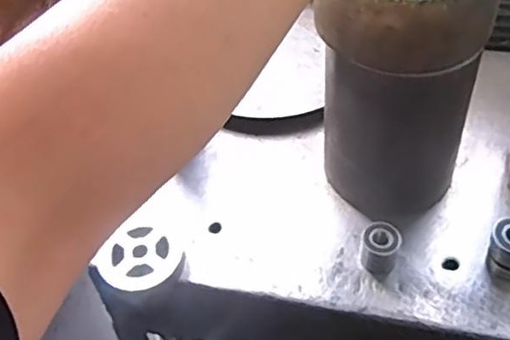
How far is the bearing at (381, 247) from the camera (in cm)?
55.7
